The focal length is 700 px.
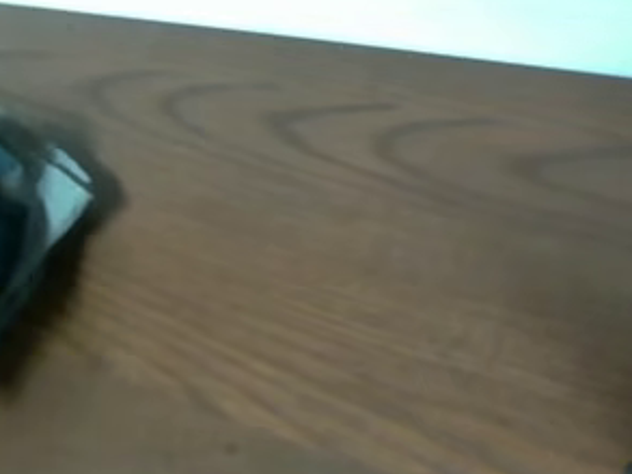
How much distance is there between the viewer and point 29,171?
53.7 cm

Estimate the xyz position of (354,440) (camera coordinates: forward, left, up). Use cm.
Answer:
(42.3, -2.3, -12.3)

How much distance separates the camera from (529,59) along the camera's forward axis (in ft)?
1.866

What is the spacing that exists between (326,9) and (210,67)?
0.392 ft

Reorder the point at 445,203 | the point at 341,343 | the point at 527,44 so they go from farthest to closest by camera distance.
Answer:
1. the point at 527,44
2. the point at 445,203
3. the point at 341,343

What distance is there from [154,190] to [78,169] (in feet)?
0.204

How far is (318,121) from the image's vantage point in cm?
58.2

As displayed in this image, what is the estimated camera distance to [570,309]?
1.479 ft

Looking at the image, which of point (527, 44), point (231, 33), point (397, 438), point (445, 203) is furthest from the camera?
point (231, 33)

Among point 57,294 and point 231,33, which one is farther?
point 231,33

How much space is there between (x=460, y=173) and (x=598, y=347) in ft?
0.529

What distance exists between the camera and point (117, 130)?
61.8 cm

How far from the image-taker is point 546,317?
450 millimetres

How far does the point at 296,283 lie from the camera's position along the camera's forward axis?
495 mm

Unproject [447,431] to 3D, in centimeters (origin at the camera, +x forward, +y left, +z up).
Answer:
(41.8, -7.7, -11.6)

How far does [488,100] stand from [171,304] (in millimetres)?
293

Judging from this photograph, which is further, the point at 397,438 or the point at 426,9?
the point at 426,9

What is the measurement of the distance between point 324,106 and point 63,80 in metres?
0.270

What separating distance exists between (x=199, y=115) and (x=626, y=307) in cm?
37.0

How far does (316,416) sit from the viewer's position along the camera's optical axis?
17.14 inches

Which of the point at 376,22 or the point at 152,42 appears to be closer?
the point at 376,22

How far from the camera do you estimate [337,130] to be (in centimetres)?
57.3

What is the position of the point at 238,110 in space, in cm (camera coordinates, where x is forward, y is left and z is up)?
(60.6, 6.8, 10.9)
